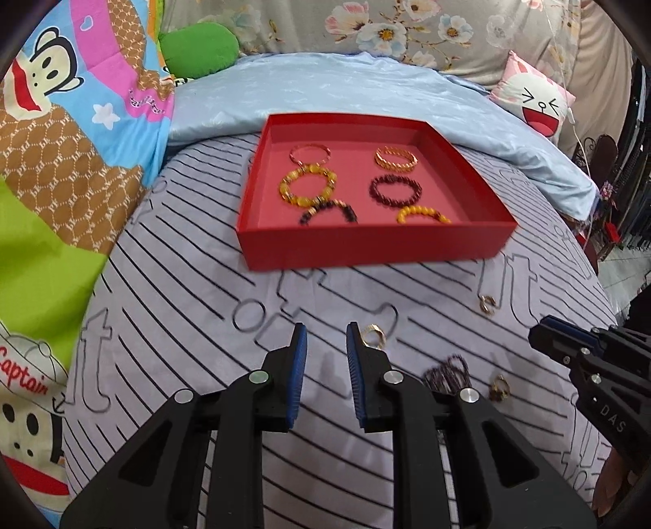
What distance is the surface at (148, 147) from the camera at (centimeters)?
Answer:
29.1cm
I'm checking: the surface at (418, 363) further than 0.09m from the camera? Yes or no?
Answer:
Yes
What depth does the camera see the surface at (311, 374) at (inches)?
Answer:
6.1in
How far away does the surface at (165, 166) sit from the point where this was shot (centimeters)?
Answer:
31.4cm
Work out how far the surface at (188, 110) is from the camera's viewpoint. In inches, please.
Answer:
14.0in
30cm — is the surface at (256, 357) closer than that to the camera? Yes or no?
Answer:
Yes
